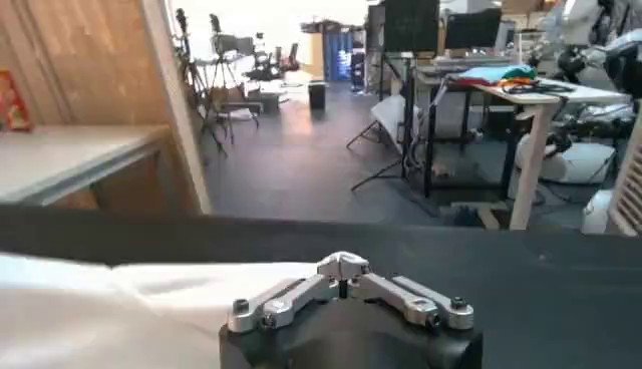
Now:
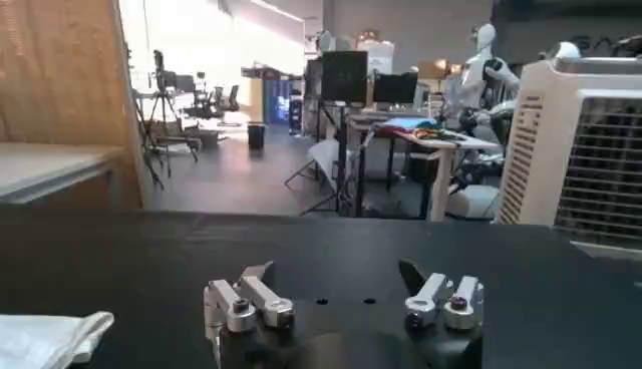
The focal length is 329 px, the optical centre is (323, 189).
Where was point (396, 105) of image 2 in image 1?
[474, 50]
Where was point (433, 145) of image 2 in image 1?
[528, 101]
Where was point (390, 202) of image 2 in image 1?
[465, 164]
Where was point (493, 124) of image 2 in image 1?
[608, 65]
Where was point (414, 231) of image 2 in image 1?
[520, 253]
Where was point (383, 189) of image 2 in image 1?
[457, 149]
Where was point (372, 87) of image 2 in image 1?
[444, 32]
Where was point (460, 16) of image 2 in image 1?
out of view
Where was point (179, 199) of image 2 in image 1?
[242, 166]
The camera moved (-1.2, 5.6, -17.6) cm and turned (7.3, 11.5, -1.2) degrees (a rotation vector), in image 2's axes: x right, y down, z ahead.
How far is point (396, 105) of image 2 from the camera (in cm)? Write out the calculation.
In image 1: (474, 50)
Lens distortion: small
Corrected for the turn = (474, 50) rotated by (-7.3, -11.5, 1.2) degrees = (398, 107)
Shift in x = 398 - 396 = 2 px, too small to triangulate
Estimated depth ≈ 408.1 cm
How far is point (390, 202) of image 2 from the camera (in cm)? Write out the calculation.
In image 1: (465, 164)
Lens distortion: small
Corrected for the turn = (465, 164) rotated by (-7.3, -11.5, 1.2) degrees = (392, 208)
Shift in y = 208 - 202 = 6 px, too small to triangulate
Estimated depth ≈ 314.0 cm
